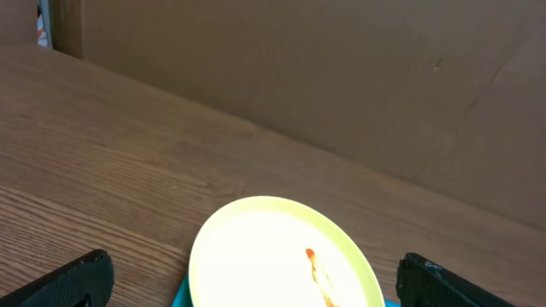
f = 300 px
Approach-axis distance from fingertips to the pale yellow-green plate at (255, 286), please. About 0.125 meters.
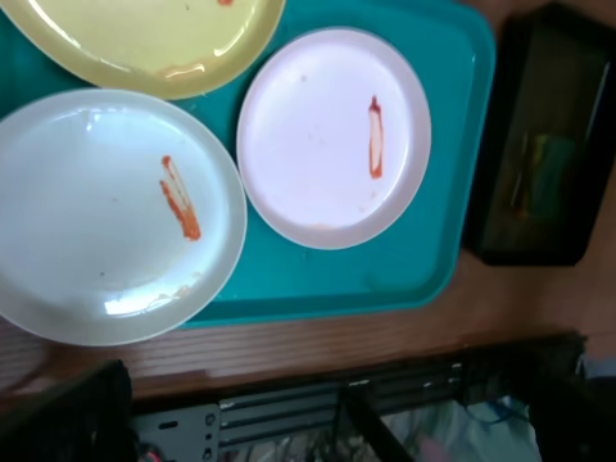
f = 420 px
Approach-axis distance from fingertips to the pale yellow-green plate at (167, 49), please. About 0.253 meters.
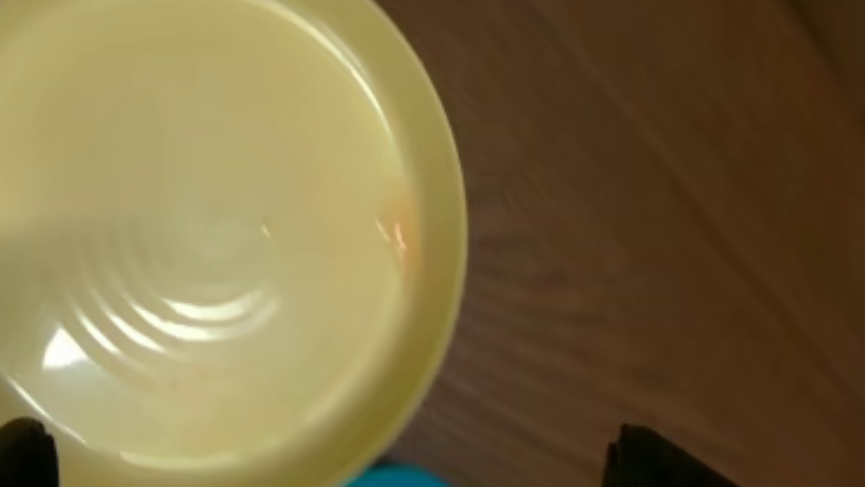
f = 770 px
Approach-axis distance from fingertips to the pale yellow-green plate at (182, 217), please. About 0.147 meters.
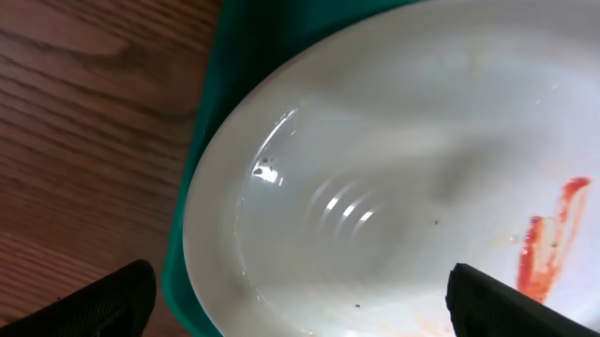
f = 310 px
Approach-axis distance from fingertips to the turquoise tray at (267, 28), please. About 0.035 meters.
